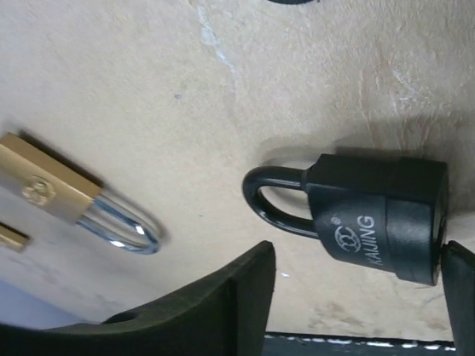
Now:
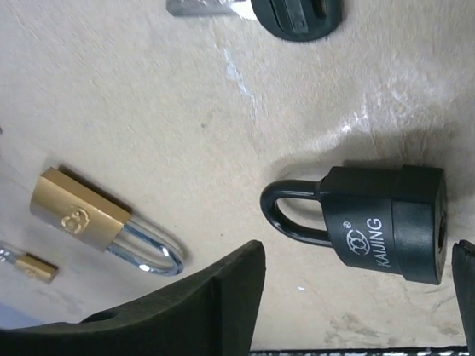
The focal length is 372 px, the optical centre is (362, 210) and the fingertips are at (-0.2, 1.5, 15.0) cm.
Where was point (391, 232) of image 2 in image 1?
[384, 230]
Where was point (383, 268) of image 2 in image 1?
[374, 266]
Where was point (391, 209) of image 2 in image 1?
[386, 207]
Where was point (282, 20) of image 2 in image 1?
out of view
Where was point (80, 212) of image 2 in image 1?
[44, 184]
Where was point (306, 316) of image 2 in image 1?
[290, 301]
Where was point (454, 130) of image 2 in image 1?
[462, 120]
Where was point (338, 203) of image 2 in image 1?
[326, 197]
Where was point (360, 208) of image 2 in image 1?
[351, 203]
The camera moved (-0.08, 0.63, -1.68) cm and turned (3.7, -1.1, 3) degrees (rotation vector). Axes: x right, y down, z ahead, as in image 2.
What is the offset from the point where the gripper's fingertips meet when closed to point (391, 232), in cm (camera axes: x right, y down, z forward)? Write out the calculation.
In image 1: (384, 230)
Lens distortion: small
With the camera's turn undone = (384, 230) rotated by (-3.7, 1.1, -3) degrees = (393, 253)
Shift in y = 253 - 232 = 21 px
Pixels from centre = 253 - 210 = 43 px
Depth = (focal length · move down - pixels from centre · move ahead) / shift = (372 · 0.63 - 43 · (-1.68)) / 21 = (234.36 - (-72.24)) / 21 = 306.6 / 21 = 14.6 cm
Right of the camera = (x - centre x) · depth / focal length = (391 - 362) · 14.6 / 372 = 1.1 cm
Down from the camera = (y - centre y) · depth / focal length = (232 - 210) · 14.6 / 372 = 0.9 cm
Offset = (right, down, depth) - fingertips = (1.1, 0.9, 14.6) - (-0.2, 1.5, 15.0) = (1.3, -0.6, -0.4) cm
Between the fingers? yes
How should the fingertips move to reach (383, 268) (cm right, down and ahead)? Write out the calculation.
In image 1: (374, 266)
Lens distortion: small
With the camera's turn undone = (374, 266) rotated by (-3.7, 1.1, -3) degrees = (385, 290)
Shift in y = 290 - 268 = 22 px
Pixels from centre = 290 - 210 = 80 px
Depth = (focal length · move down - pixels from centre · move ahead) / shift = (372 · 0.63 - 80 · (-1.68)) / 22 = (234.36 - (-134.4)) / 22 = 368.76 / 22 = 16.8 cm
Right of the camera = (x - centre x) · depth / focal length = (383 - 362) · 16.8 / 372 = 0.9 cm
Down from the camera = (y - centre y) · depth / focal length = (268 - 210) · 16.8 / 372 = 2.6 cm
Offset = (right, down, depth) - fingertips = (0.9, 2.6, 16.8) - (-0.2, 1.5, 15.0) = (1.1, 1.1, 1.8) cm
Between the fingers? no
